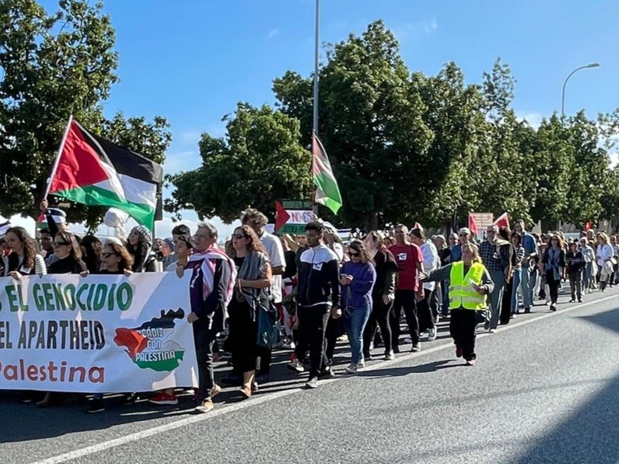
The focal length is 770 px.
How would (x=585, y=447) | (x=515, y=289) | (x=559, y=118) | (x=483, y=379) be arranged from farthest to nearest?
1. (x=559, y=118)
2. (x=515, y=289)
3. (x=483, y=379)
4. (x=585, y=447)

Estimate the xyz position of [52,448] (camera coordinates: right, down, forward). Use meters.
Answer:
(-2.02, 1.70, 6.12)

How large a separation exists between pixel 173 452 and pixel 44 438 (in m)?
1.29

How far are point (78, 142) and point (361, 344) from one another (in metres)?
4.14

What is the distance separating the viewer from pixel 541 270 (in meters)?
18.5

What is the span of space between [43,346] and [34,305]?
1.45ft

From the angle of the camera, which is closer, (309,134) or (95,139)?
(95,139)

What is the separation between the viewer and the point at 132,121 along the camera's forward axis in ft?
82.3

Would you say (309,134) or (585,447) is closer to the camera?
(585,447)

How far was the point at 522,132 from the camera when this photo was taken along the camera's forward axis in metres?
46.1

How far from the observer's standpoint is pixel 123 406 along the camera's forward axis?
25.3 feet

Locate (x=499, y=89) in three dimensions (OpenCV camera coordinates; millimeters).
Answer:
(10900, -8184, 44009)

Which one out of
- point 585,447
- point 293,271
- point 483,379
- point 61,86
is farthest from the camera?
point 61,86

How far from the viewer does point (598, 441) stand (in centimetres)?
610

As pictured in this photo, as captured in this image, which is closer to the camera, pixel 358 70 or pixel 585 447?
pixel 585 447

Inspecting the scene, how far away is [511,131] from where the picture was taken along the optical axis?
1734 inches

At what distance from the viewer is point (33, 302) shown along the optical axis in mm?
7980

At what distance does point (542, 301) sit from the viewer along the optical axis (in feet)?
64.0

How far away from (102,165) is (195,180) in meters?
21.5

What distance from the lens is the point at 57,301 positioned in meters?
7.90

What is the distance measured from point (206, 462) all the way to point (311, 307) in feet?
10.1

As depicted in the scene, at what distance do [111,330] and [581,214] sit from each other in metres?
45.6

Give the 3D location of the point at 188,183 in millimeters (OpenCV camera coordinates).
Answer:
(-4876, -1962, 31186)
